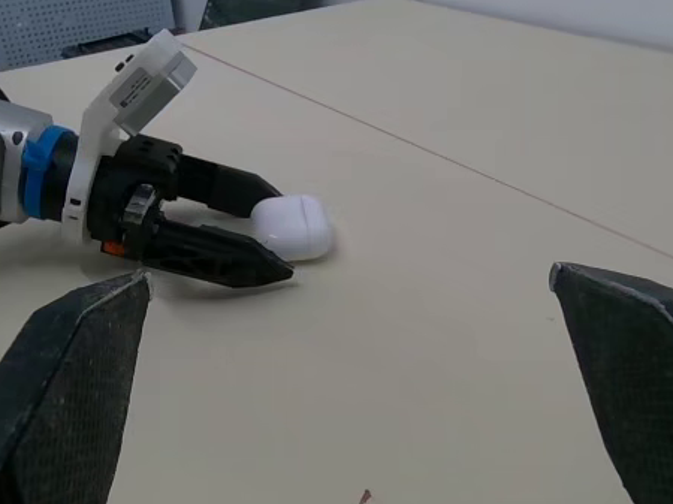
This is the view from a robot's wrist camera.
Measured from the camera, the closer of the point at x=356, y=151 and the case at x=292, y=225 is the case at x=292, y=225.
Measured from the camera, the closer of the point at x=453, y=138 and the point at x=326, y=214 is the point at x=326, y=214.
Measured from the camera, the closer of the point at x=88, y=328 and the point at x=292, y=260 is the point at x=88, y=328.
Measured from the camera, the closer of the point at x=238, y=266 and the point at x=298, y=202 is the point at x=238, y=266.
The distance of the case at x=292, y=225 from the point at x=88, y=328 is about 24cm.
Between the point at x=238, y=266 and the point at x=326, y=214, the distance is 7cm.
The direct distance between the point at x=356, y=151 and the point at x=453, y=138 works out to 8cm.
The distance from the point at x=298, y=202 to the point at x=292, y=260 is 3cm.
